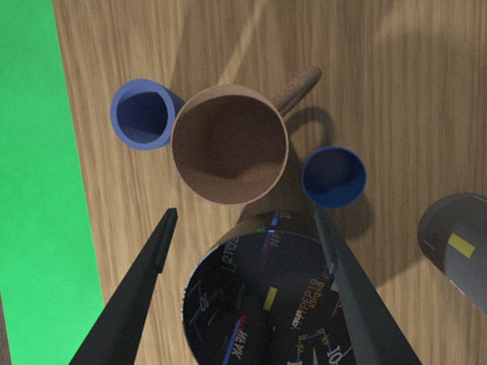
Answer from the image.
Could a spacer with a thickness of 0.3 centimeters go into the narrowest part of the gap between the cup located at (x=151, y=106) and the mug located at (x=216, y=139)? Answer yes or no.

yes

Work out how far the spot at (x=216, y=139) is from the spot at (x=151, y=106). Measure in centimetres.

6.0

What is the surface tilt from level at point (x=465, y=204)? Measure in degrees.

90

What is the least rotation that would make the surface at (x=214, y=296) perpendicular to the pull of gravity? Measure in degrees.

82

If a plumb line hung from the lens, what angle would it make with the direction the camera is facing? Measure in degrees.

14

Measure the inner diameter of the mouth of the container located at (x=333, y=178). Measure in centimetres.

4.0

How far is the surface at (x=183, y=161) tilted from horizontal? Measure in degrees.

88

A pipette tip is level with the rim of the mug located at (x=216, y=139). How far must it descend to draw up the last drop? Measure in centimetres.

7.5

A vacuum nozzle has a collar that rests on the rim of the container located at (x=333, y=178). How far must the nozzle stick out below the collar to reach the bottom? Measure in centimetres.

4.3

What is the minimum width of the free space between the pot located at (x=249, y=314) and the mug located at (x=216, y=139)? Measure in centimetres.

1.8

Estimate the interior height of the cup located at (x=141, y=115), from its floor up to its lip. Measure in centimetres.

5.8

